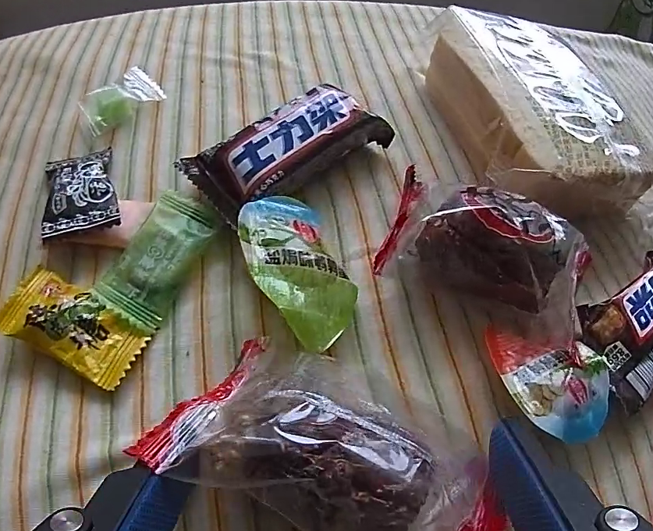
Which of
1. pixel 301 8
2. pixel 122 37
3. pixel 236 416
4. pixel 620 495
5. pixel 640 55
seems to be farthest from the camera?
pixel 640 55

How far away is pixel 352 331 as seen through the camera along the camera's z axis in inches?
5.70

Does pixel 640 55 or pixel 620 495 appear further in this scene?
pixel 640 55

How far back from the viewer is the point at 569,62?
195mm

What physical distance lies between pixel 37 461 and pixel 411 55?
248mm

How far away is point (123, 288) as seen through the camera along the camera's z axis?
0.139 meters

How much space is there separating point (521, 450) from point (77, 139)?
0.638 ft

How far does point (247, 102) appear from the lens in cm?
20.2

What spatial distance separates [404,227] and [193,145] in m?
0.094

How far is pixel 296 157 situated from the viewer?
0.161 m

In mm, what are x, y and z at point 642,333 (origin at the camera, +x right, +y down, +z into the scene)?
(106, 22, 135)

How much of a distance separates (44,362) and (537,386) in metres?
0.144

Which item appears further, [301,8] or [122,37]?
[301,8]

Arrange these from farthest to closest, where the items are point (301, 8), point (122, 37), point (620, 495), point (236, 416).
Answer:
point (301, 8), point (122, 37), point (620, 495), point (236, 416)

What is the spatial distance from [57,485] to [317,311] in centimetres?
8.8

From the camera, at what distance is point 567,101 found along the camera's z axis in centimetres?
17.3

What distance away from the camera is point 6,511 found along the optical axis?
97mm

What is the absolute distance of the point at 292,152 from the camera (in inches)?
6.35

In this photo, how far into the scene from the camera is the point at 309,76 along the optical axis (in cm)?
21.7

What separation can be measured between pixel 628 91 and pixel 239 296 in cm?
29.4

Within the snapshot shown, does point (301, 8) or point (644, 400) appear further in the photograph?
point (301, 8)

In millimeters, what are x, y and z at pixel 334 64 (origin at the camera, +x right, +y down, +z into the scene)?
(3, -101, 226)

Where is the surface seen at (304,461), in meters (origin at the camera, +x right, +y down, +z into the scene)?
(-0.004, 0.038, 0.088)
